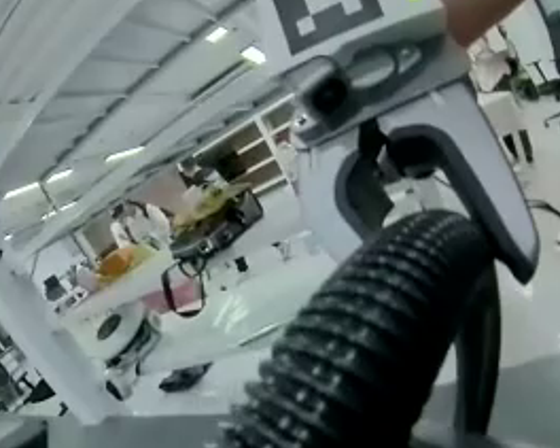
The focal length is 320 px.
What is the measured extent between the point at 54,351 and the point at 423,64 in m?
2.04

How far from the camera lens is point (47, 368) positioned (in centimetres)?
142.5

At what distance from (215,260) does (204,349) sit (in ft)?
1.56

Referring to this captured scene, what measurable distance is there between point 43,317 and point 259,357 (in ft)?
4.38

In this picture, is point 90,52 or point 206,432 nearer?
point 90,52

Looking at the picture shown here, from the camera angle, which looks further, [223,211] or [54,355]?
[54,355]

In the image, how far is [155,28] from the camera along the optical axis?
1.10m

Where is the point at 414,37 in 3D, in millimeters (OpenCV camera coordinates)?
(75, -100, 164)

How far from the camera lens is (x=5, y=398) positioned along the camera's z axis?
9.812ft

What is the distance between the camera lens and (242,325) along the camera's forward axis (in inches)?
51.38

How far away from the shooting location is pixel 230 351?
117.9cm

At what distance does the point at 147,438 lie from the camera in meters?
1.31

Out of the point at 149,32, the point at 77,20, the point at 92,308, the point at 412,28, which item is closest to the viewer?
the point at 412,28

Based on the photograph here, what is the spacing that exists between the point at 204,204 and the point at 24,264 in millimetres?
1324

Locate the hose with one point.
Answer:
(300, 442)

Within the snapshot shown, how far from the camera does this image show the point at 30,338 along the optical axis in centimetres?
137.4

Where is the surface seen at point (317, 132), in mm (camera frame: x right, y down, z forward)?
(21, -50, 177)

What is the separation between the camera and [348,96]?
0.17 metres
